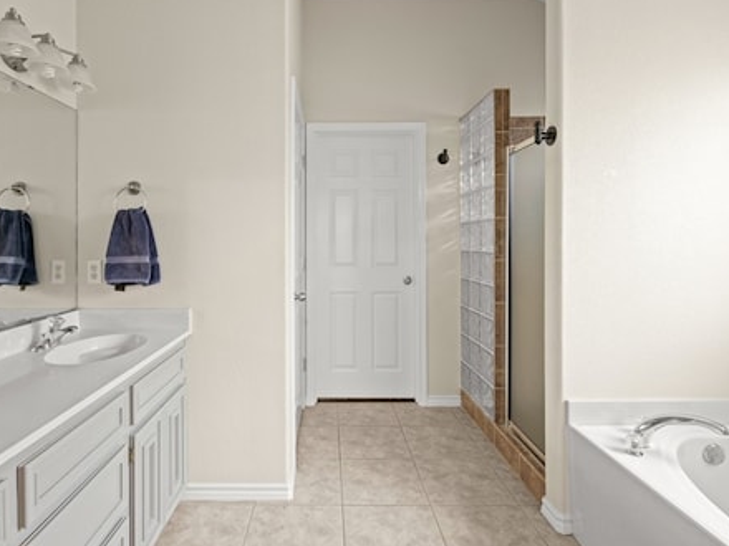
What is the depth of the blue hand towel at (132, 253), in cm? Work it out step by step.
Endpoints: (132, 207), (132, 286)
Actual size: about 33.9 cm
Size in pixels = 286 - 207 = 79 px
Focal length: about 480 px
Depth = focal length * actual size / size in pixels = 480 * 33.9 / 79 = 206.0 cm
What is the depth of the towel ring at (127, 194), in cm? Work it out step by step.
Endpoints: (113, 197), (145, 198)
Actual size: about 14.8 cm
Size in pixels = sqrt((145 - 113)^2 + (198 - 197)^2) = 32 px
Depth = focal length * actual size / size in pixels = 480 * 14.8 / 32 = 222.0 cm
